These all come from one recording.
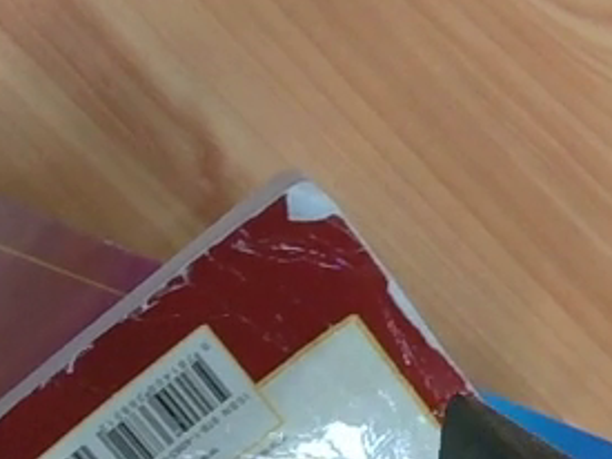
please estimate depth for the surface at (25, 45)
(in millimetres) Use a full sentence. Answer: The range from the camera to the surface at (25, 45) is 233 mm.
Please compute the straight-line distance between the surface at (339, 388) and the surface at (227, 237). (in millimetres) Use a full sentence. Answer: The surface at (227, 237) lies at a distance from the surface at (339, 388) of about 36 mm.
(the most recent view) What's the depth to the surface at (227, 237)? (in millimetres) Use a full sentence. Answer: The estimated depth of the surface at (227, 237) from the camera is 175 mm.
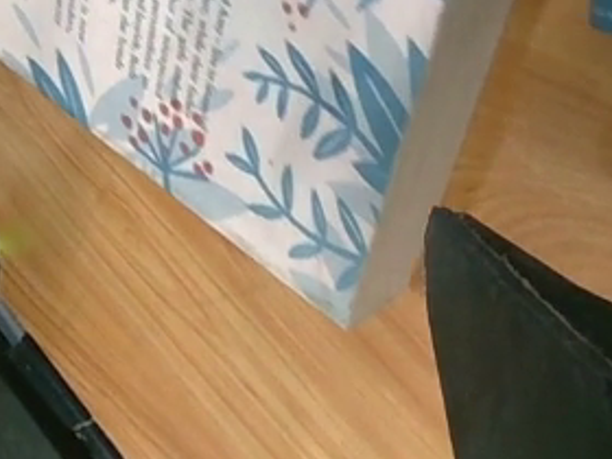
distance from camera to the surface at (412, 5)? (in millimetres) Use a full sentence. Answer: Looking through the camera, the surface at (412, 5) is about 147 mm away.
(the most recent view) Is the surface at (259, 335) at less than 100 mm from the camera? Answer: Nope.
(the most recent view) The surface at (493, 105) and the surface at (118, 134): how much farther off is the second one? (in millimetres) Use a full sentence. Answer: The difference in camera distance, the surface at (118, 134) minus the surface at (493, 105), is 40 mm.
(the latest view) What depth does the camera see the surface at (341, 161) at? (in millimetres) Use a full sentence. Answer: From where the picture was taken, the surface at (341, 161) is about 170 mm away.
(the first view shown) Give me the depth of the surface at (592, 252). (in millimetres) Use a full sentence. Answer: Along the camera's viewing axis, the surface at (592, 252) is 288 mm out.
